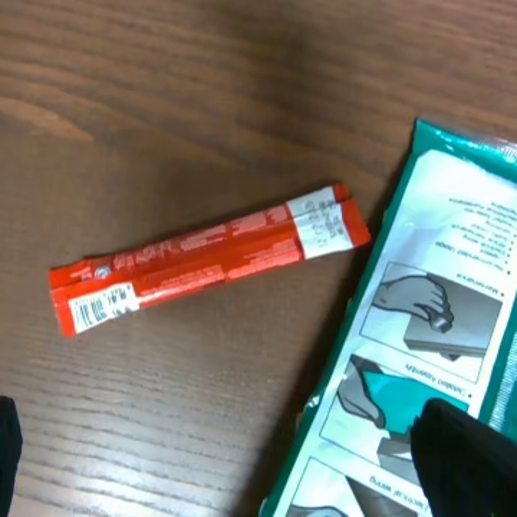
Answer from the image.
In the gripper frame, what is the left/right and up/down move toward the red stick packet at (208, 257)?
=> Go 1 mm to the left and 27 mm down.
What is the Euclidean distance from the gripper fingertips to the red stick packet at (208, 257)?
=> Something like 134 mm.
